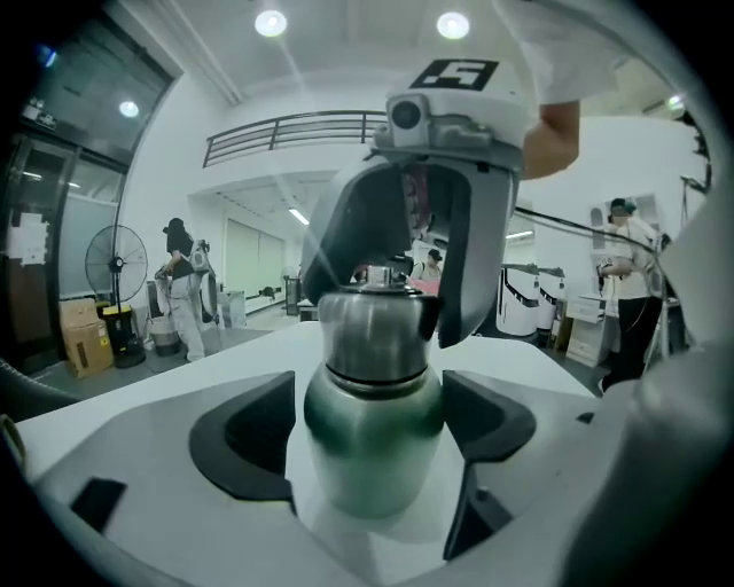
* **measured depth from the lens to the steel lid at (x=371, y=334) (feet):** 0.2
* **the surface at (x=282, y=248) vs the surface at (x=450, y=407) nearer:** surface at (x=450, y=407)
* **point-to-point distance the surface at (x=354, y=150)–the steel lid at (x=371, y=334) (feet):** 9.7
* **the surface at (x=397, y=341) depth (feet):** 0.2
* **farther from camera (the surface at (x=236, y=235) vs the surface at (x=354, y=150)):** surface at (x=236, y=235)
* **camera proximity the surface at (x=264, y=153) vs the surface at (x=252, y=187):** surface at (x=264, y=153)
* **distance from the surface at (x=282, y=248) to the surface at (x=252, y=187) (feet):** 8.5
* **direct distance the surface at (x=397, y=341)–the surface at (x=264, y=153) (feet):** 11.4
